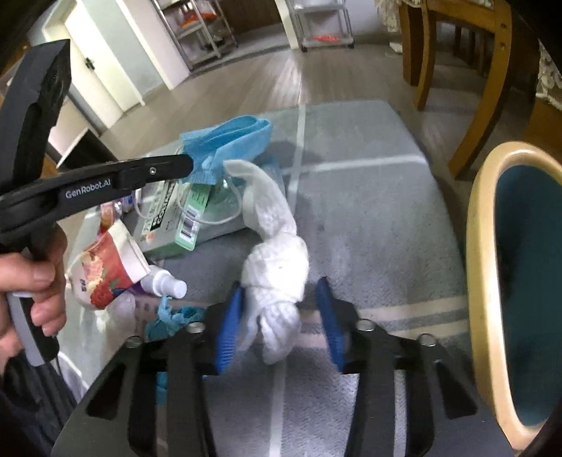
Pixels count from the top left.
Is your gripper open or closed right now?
My gripper is open, with a clear gap between its two blue-tipped jaws.
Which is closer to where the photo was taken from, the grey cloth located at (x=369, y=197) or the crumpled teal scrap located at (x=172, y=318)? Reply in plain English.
The crumpled teal scrap, it seems.
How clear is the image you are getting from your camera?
The image is fairly soft and slightly blurry, but the main objects are still easy to make out.
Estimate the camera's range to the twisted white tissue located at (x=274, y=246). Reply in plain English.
Somewhere near 11.9 cm.
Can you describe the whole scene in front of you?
I see a grey surface with pale stripes, with a twisted white piece of material near the middle and a clutter of items on the left, including a red-and-white cup, a small bottle and some crumpled blue material. A round container with a light rim and a dark teal inside is on the right, and a hand is holding a black device marked Gemini on the left. Behind the surface there is a wooden chair, a floor and some metal shelving.
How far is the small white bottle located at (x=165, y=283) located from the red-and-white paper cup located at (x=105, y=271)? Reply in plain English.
I'd say 5.9 cm.
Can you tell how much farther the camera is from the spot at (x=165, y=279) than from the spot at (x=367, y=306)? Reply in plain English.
Around 2.6 cm, I think.
